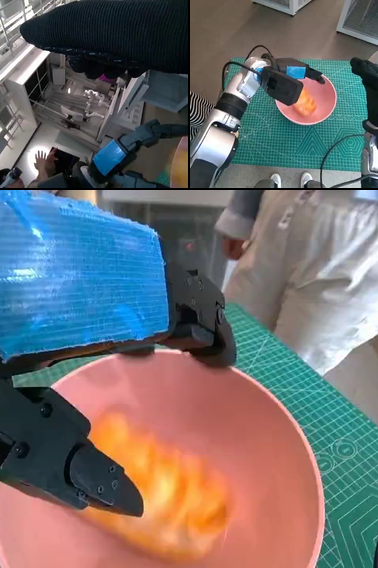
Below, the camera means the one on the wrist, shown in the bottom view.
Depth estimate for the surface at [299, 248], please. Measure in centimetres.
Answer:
54.0
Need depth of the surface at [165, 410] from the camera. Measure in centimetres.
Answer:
27.3
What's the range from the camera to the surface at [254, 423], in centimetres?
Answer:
24.8
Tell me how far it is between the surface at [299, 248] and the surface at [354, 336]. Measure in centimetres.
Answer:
19.0
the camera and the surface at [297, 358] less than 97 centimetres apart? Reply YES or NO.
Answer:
YES
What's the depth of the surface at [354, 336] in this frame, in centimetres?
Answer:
58.6
